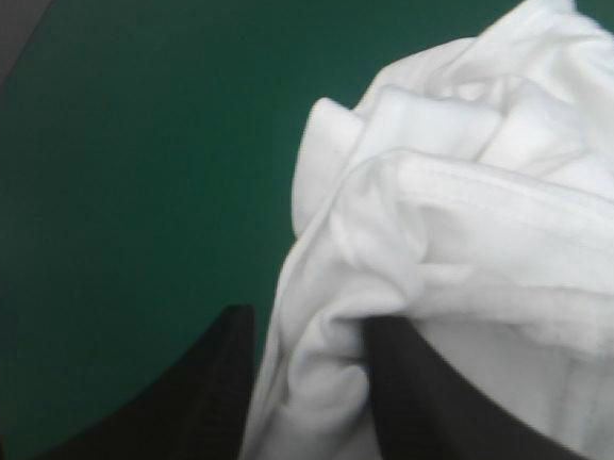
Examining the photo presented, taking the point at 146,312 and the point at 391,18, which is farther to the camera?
the point at 146,312

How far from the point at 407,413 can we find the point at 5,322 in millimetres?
411

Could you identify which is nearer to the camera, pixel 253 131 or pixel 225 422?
pixel 225 422

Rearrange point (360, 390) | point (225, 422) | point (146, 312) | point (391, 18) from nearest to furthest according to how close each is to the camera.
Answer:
point (225, 422) < point (360, 390) < point (391, 18) < point (146, 312)

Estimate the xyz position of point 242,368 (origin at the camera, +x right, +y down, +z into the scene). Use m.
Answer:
(-0.012, 0.026, 0.102)

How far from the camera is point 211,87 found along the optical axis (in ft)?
0.998

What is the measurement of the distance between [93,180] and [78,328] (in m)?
0.100

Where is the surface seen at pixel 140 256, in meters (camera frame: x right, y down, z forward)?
(-0.100, 0.016, 0.318)

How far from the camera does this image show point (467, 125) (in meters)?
0.136

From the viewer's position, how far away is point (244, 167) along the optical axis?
0.904 feet

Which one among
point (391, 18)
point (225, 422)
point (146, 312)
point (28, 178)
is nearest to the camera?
point (225, 422)

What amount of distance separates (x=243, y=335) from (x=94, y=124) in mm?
325

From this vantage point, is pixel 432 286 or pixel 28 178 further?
pixel 28 178

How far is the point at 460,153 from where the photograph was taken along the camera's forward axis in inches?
5.38

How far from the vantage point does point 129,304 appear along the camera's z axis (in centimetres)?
31.7

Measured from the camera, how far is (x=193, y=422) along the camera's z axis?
2.93 inches

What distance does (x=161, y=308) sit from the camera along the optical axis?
298 millimetres

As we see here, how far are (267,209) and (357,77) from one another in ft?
0.251

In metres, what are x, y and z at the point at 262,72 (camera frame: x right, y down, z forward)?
(-0.024, -0.085, 0.280)

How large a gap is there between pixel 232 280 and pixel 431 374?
0.610 ft

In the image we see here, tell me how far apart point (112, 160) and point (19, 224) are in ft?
0.416

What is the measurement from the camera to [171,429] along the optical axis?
0.072 metres

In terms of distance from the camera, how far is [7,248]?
431 millimetres
